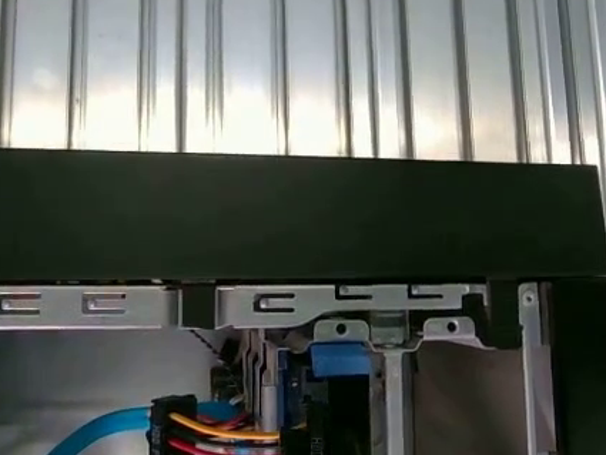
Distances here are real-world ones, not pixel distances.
* **direct distance the point at column 378, row 110–the point at column 218, row 301:** 9.1 in
* **closer one (the point at column 103, row 194, the point at column 378, row 110):** the point at column 103, row 194
* **the point at column 395, row 24 camera range:** 14.3 in
* **d_depth(the point at column 449, row 32, the point at column 352, row 161):** 8.1 in
